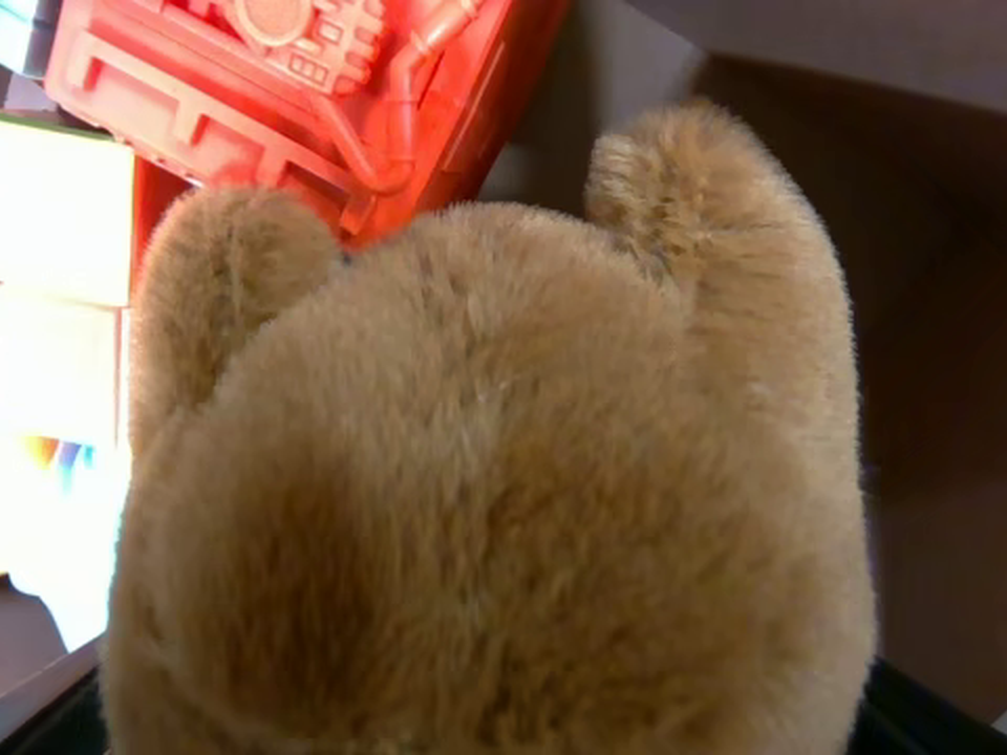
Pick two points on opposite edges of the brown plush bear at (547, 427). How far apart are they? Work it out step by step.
True size ≈ 6.9 cm
Opposite edges: (131, 427), (856, 427)
Apparent size = 856 - 131 = 725 px
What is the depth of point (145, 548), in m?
0.061
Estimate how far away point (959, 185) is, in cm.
11.0
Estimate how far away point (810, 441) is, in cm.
6.0
